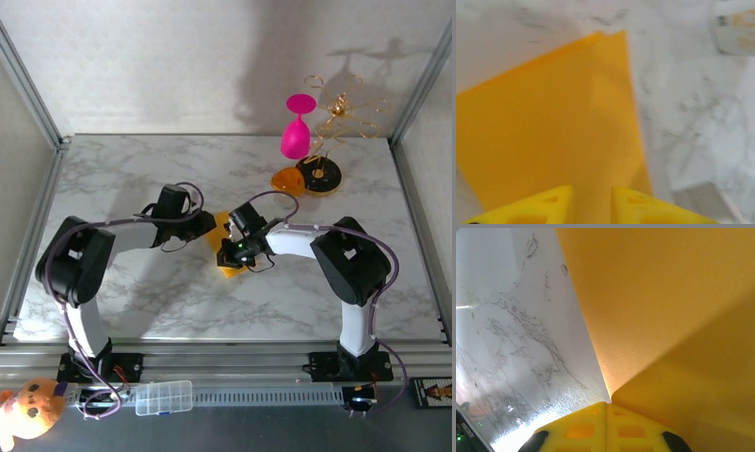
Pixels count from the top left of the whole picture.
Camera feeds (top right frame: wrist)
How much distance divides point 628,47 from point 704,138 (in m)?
0.153

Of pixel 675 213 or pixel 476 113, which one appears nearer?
pixel 675 213

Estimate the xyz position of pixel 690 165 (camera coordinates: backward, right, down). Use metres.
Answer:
(-0.247, 0.082, 0.052)

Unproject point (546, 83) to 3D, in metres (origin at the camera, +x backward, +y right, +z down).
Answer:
(-0.118, -0.028, -0.013)

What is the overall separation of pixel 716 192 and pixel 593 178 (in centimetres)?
6.7

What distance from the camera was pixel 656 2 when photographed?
7.06 inches

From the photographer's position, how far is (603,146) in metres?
0.153

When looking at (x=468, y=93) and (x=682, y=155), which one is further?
(x=682, y=155)

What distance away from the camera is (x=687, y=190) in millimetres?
134

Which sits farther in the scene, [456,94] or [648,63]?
[648,63]

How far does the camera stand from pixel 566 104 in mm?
128

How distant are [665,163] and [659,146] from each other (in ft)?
0.064

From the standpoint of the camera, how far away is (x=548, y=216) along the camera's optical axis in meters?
0.067

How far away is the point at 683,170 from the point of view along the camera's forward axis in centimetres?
23.7

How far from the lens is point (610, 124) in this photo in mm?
156

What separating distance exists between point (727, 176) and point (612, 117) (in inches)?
9.94

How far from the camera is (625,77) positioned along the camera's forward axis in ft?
0.529
